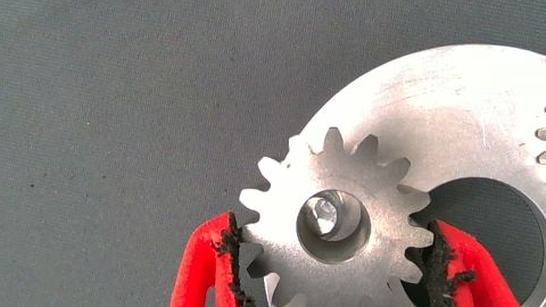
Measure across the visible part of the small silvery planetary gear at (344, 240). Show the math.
True span ≈ 3.6 cm
Edges: (286, 157), (389, 303)
Span in pixels = √((389 - 286)² + (303 - 157)²) = 179 px
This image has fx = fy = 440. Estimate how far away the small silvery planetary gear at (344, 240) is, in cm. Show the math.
Depth = focal length · true span / span in pixels = 440 · 3.6 / 179 = 8.8 cm
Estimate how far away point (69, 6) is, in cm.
15.5
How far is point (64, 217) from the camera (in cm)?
15.2
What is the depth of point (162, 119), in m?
0.152
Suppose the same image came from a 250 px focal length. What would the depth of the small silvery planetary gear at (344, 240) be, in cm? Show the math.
Depth = focal length · true span / span in pixels = 250 · 3.6 / 179 = 5.0 cm
